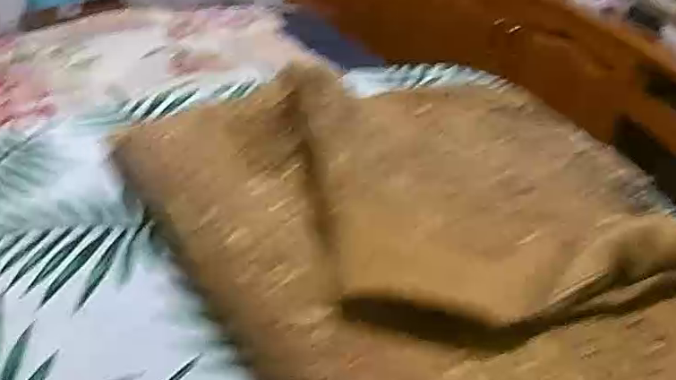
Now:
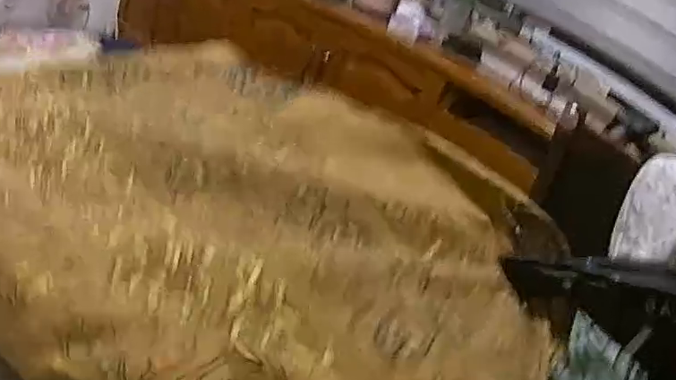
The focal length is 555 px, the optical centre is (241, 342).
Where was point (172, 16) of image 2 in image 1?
out of view
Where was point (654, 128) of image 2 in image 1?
out of view
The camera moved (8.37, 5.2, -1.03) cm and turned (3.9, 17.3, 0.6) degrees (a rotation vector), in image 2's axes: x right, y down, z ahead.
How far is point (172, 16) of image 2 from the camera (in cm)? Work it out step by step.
In image 1: out of view, so can't triangulate
Depth by eye ~ 175.3 cm
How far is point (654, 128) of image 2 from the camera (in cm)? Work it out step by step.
In image 1: out of view, so can't triangulate
Depth by eye ~ 99.1 cm
